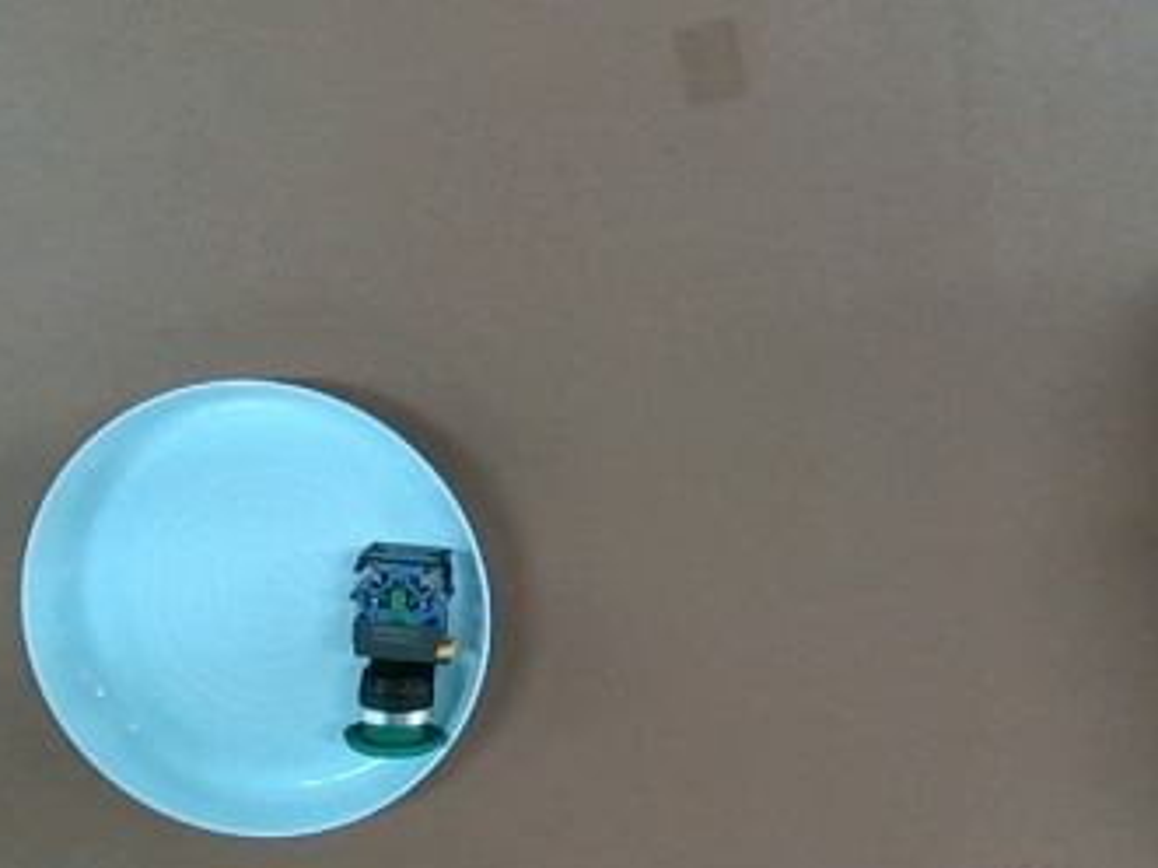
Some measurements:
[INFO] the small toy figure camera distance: 515 mm.
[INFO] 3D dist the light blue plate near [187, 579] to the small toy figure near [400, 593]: 97 mm.
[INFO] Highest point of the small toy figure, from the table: 35 mm.
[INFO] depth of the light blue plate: 546 mm.
